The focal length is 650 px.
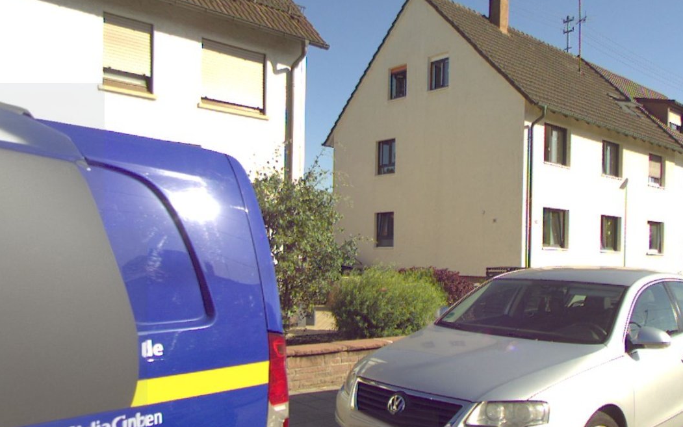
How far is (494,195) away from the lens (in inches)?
836

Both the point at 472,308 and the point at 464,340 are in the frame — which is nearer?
the point at 464,340

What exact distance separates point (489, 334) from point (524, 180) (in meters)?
16.7

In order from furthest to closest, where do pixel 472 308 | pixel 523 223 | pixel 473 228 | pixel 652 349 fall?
pixel 473 228, pixel 523 223, pixel 472 308, pixel 652 349

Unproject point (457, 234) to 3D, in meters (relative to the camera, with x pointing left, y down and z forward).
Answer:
(-3.99, 0.71, 22.24)

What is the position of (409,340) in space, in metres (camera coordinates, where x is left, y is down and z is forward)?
(-0.48, 0.86, 4.51)

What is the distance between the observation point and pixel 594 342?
4.13 m

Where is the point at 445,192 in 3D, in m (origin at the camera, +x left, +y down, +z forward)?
(-3.65, -0.71, 22.74)

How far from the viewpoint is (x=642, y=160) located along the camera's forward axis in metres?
25.9

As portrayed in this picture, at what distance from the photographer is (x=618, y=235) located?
24.9 meters

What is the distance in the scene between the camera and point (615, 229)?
82.2ft

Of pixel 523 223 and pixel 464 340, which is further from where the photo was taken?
pixel 523 223

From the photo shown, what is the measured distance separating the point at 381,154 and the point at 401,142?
1341 millimetres

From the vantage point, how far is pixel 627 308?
4492 millimetres

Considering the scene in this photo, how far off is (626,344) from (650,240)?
2439cm

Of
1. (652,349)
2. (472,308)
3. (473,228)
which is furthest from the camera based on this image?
(473,228)

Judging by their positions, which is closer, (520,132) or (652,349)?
(652,349)

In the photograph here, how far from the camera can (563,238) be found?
2226 cm

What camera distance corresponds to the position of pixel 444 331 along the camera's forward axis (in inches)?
186

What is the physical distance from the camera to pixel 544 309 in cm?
578

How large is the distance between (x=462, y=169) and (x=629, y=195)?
7.52m

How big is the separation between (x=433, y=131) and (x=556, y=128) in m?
4.14

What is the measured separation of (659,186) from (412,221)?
1103 centimetres
